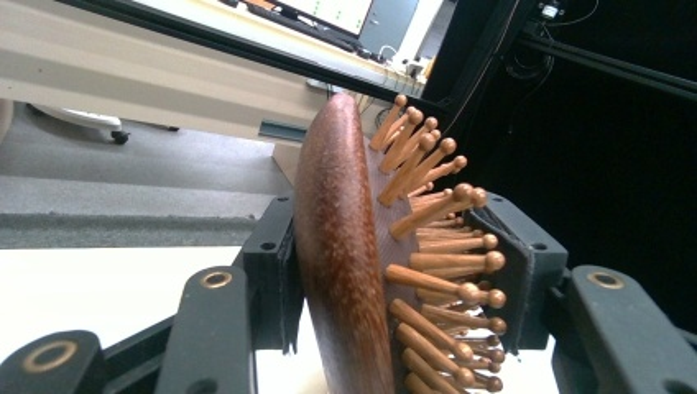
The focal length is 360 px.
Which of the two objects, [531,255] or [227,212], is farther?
[227,212]

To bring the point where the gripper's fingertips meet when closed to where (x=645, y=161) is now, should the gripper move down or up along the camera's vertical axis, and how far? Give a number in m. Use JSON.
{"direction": "up", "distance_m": 0.107}

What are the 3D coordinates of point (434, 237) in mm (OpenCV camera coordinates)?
(24, 11, 102)

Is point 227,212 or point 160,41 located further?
point 227,212

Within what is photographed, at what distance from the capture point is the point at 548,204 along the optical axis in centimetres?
122.2

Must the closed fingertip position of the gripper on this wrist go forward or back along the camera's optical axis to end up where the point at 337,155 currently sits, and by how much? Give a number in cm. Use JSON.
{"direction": "back", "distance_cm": 3.7}

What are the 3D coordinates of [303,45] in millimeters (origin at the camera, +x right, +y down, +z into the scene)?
(-161, -530, 1239)

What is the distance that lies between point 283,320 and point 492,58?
133.3cm

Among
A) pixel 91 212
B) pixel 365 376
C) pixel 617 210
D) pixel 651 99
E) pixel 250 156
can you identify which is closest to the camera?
pixel 365 376

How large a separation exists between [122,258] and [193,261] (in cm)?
5.8

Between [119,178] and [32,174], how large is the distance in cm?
25.8

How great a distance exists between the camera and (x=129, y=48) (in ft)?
3.39

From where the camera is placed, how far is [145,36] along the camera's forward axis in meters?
1.03

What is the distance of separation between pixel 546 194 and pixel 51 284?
1.32 meters

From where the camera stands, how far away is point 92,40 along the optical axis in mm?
985

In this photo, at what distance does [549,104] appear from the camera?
1222 millimetres

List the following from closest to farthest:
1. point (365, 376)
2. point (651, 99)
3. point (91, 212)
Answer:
1. point (365, 376)
2. point (651, 99)
3. point (91, 212)

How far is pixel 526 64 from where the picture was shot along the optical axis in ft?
4.08

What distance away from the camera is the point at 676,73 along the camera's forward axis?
93.1cm

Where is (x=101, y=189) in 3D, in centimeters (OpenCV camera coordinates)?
(-91.4, -2.8, 130.3)

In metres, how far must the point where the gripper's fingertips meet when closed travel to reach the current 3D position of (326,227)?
0.05

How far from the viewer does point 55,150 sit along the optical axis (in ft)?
4.57

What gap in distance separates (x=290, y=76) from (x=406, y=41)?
3581 millimetres

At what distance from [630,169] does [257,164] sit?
1.61 m

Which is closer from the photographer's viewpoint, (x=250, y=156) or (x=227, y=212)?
(x=227, y=212)

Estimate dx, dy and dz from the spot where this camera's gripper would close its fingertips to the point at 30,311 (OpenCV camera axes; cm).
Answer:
(-22.3, 6.9, 12.4)

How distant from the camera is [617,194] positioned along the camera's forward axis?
1051 millimetres
